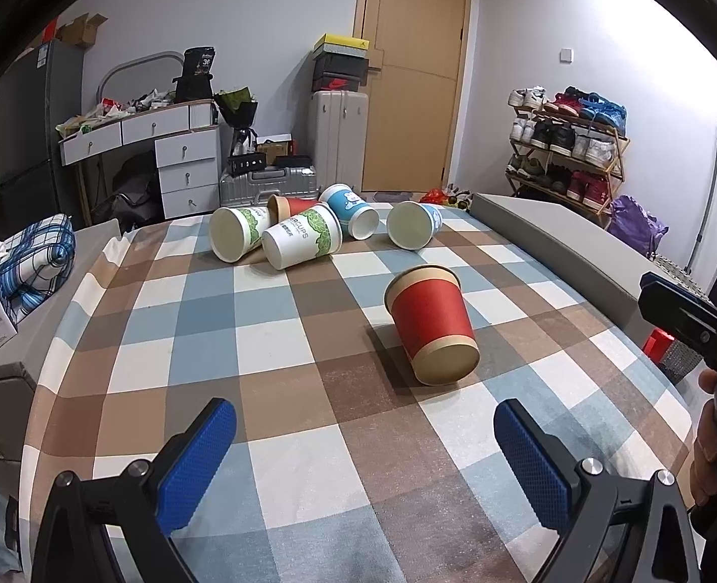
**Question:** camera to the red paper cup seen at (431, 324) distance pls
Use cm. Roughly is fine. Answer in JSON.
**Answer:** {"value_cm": 22}

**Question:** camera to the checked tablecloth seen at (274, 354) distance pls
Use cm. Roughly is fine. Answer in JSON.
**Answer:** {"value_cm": 25}

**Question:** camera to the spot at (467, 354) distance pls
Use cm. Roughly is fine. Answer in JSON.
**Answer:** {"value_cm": 21}

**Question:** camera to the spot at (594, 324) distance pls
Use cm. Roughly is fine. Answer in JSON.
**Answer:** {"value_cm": 33}

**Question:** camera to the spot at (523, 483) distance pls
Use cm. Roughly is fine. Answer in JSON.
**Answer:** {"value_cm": 7}

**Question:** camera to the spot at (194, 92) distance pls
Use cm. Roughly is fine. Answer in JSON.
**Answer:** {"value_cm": 120}

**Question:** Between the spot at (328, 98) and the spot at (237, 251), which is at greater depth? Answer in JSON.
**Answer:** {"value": "spot at (328, 98)"}

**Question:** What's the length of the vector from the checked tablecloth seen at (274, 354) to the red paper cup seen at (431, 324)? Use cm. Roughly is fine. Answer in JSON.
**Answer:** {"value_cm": 13}

